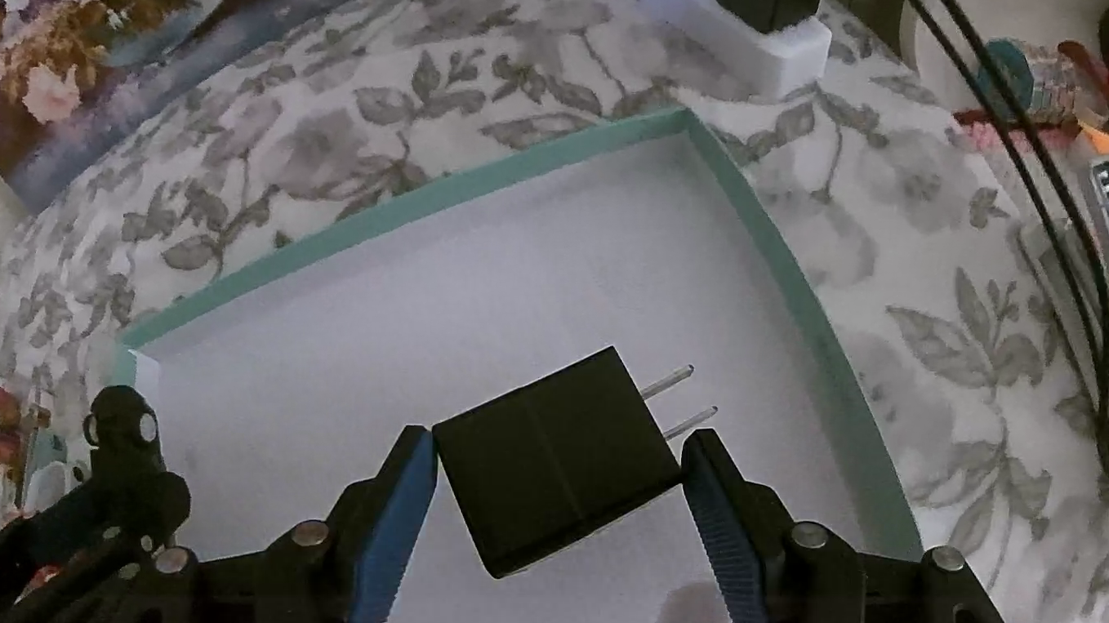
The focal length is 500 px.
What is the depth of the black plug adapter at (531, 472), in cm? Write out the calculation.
Actual size ≈ 4.8 cm
Edges: (459, 505), (653, 418)
Size in the image = √((653 − 459)² + (505 − 418)²) = 213 px
Distance = focal length × actual size ÷ size in the image = 500 × 4.8 ÷ 213 = 11.3 cm
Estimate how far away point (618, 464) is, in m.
0.104
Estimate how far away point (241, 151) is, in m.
0.268
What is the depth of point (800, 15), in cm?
19.4
